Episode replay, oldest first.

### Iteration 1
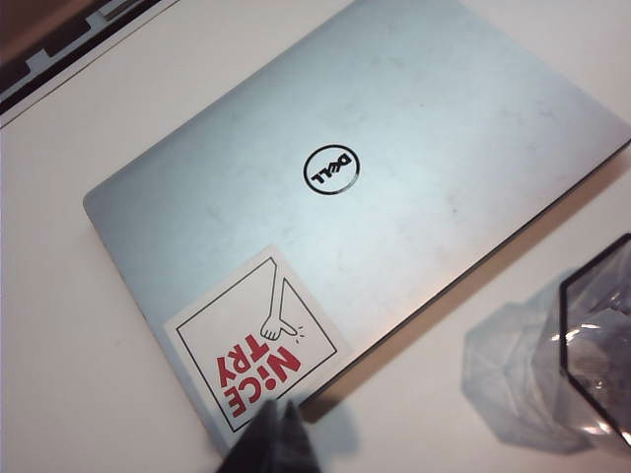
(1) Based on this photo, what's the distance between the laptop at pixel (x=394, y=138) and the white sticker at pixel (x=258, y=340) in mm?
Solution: 165 millimetres
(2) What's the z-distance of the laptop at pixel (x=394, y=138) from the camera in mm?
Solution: 314 millimetres
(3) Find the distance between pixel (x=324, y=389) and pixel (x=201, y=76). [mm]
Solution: 287 millimetres
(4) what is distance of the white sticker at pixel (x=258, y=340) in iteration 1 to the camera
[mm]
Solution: 279 millimetres

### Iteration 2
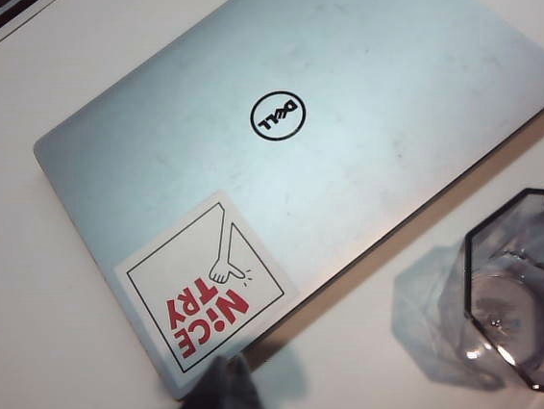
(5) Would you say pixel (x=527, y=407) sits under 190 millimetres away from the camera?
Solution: no

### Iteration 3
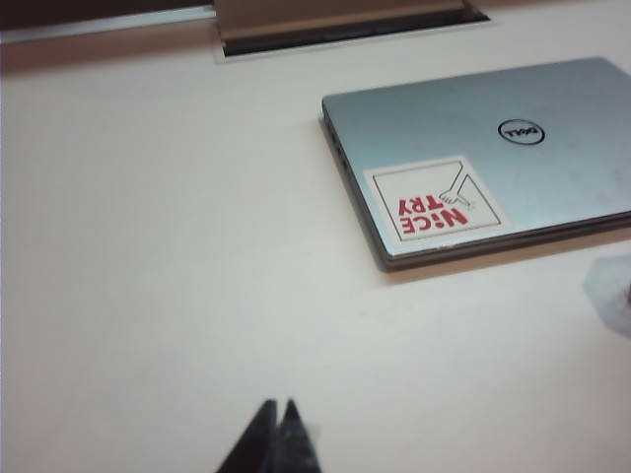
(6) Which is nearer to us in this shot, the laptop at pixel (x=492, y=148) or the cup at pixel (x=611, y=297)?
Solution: the cup
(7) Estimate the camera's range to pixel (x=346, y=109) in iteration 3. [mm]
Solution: 441 millimetres
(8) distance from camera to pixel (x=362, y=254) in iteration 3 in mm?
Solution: 339 millimetres
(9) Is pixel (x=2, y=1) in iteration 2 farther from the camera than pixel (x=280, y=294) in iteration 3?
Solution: yes
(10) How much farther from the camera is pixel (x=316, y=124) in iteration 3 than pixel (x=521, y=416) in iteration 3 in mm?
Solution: 211 millimetres
